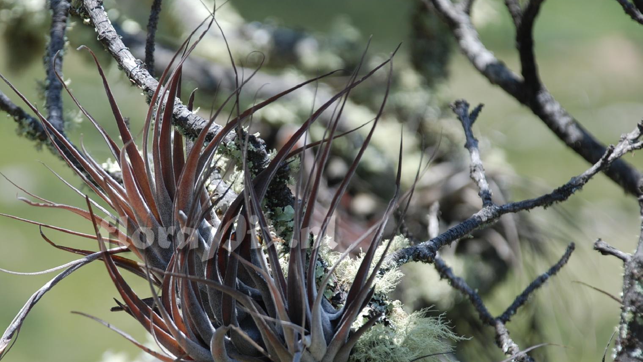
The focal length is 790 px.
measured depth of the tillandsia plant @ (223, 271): 14.1 in.
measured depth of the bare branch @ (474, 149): 17.2 in.
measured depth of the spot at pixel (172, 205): 14.0 in.
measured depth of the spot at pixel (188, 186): 13.6 in.
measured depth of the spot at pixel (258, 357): 13.4 in.
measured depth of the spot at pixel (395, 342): 14.6 in.
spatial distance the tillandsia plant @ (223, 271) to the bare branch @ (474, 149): 6.8 in.
